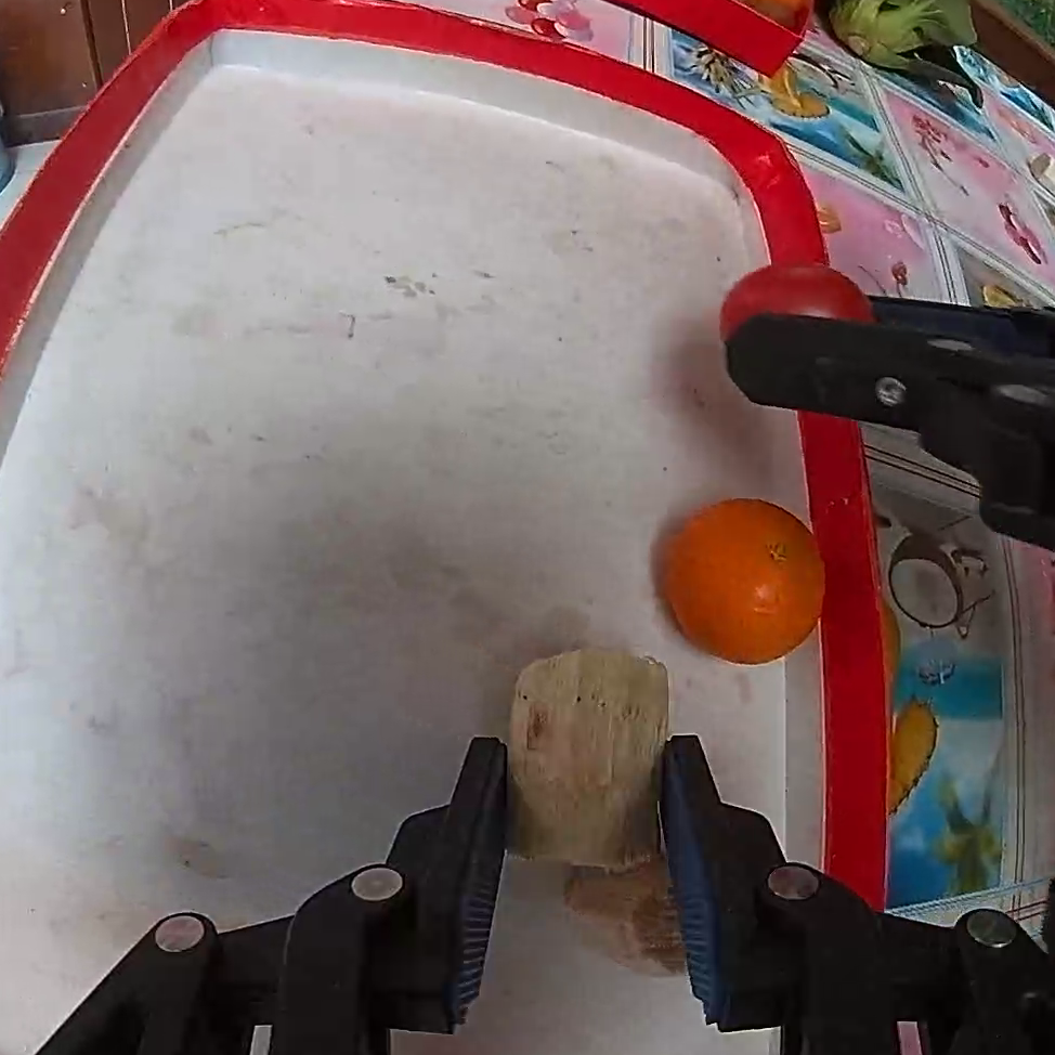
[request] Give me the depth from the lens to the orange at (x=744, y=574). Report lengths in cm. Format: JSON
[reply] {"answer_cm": 13.0}
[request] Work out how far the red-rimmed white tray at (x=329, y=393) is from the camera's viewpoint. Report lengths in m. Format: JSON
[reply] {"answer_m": 0.134}
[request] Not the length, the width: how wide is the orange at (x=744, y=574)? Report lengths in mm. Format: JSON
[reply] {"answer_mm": 35}
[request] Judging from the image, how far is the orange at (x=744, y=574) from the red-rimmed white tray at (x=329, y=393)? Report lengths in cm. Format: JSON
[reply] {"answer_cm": 9.6}
